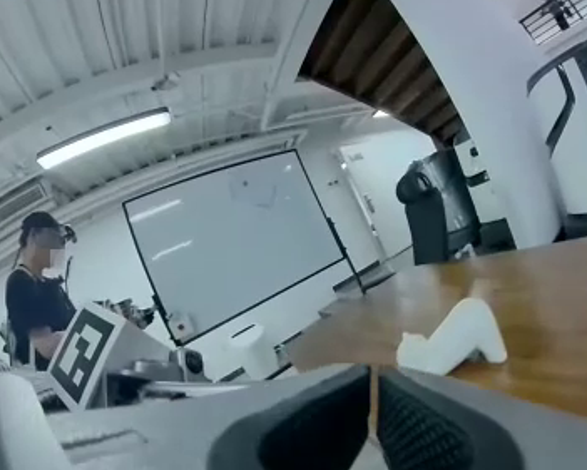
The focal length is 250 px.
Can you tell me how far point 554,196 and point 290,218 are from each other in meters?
1.836

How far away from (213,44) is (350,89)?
151.9cm

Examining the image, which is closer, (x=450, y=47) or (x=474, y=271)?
(x=474, y=271)

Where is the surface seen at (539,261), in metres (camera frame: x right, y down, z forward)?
(0.531, 0.060, 0.382)

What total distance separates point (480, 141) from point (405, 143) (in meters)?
3.623

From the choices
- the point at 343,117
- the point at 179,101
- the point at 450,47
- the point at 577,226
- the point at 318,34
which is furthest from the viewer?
the point at 343,117

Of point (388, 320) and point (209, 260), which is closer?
point (388, 320)

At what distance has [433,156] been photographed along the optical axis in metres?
2.226

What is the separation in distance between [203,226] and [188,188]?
25.2cm

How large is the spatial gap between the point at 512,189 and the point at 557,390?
121.5cm

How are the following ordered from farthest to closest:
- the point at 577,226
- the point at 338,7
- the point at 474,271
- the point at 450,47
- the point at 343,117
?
1. the point at 343,117
2. the point at 338,7
3. the point at 450,47
4. the point at 577,226
5. the point at 474,271

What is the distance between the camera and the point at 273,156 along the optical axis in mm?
1744

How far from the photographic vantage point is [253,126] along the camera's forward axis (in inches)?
137.84

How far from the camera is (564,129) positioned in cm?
72.8

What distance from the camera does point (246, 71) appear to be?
243.7cm

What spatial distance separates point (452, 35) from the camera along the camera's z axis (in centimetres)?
107.4

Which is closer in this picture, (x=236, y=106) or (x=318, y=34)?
(x=318, y=34)

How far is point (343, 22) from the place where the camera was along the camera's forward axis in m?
1.861

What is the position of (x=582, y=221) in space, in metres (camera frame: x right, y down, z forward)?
(1.464, -0.083, 0.754)

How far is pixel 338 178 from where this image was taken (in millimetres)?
3949

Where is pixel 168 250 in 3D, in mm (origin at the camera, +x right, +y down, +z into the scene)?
(-715, 81, 1457)

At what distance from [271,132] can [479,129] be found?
9.399ft

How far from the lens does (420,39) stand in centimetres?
109.6
